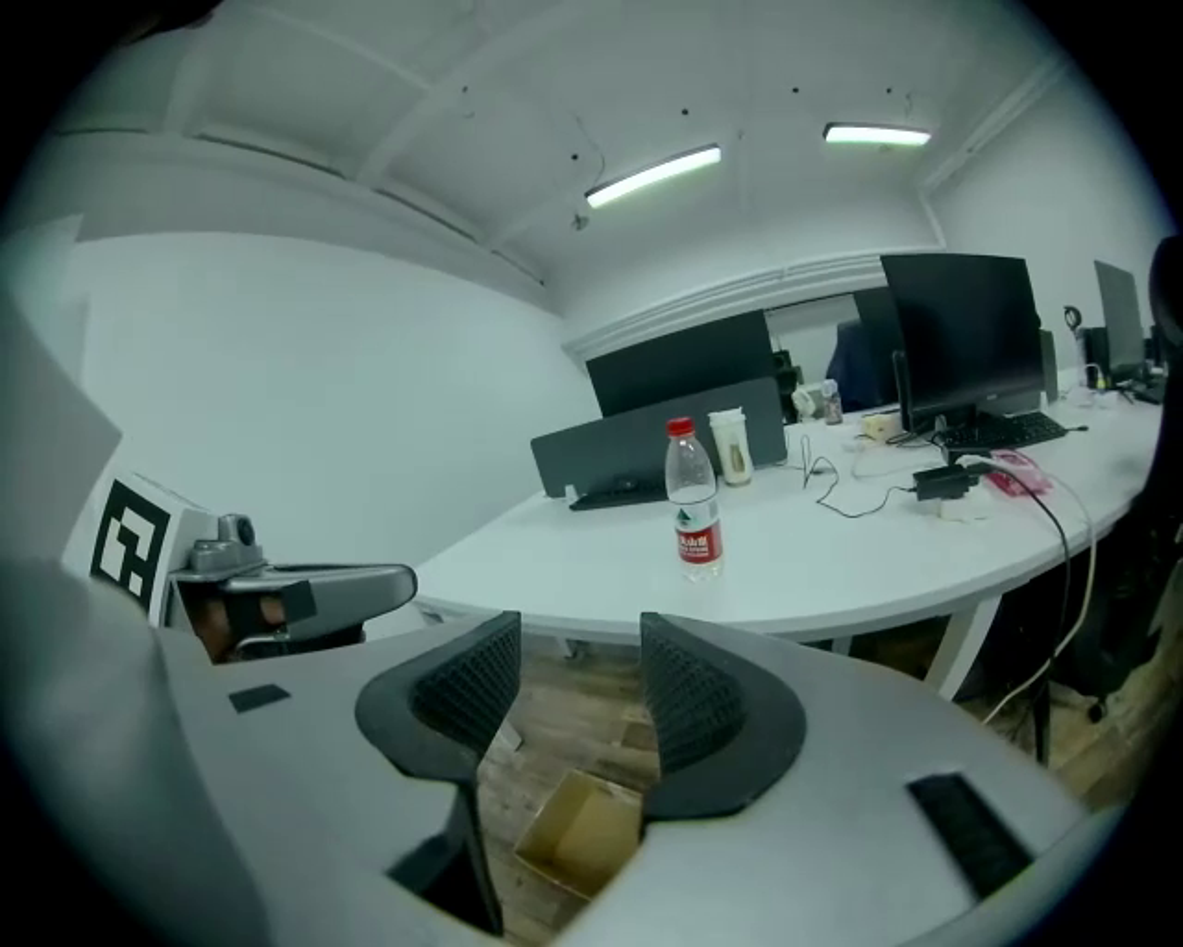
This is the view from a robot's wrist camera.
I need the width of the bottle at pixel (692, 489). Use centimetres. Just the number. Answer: 5.6
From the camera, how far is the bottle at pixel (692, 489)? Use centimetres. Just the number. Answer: 33.5
